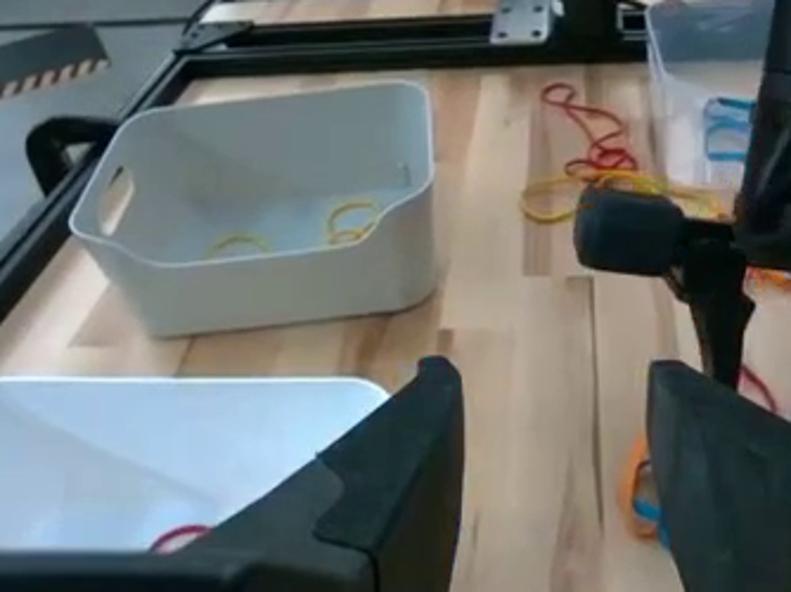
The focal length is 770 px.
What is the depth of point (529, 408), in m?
0.39
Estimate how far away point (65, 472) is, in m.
0.34
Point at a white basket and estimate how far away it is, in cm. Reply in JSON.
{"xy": [247, 169], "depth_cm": 52.1}
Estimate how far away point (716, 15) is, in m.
0.63
